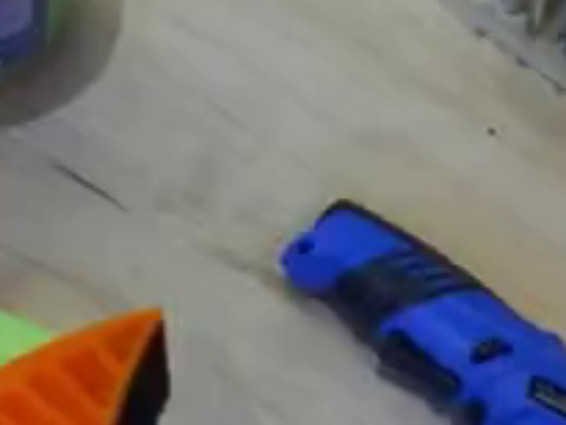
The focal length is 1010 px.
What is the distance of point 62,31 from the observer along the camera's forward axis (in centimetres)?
45.0

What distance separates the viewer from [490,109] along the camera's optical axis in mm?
492

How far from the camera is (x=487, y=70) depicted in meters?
0.503

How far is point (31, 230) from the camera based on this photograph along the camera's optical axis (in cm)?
42.2

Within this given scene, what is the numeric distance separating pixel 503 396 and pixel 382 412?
0.177ft

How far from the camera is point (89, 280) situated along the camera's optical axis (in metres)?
0.416

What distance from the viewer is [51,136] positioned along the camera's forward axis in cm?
44.4

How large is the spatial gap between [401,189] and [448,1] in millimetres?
113

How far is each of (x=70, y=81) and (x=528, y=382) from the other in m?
0.238

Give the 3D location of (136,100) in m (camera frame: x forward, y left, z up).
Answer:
(0.460, 0.065, 0.049)

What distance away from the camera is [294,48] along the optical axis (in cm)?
48.9

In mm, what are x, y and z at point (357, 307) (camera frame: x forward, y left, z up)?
(407, -30, -39)

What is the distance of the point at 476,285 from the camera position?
16.05 inches

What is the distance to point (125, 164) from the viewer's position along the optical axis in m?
0.444

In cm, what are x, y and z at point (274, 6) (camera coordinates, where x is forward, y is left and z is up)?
(49.9, 0.3, 9.9)
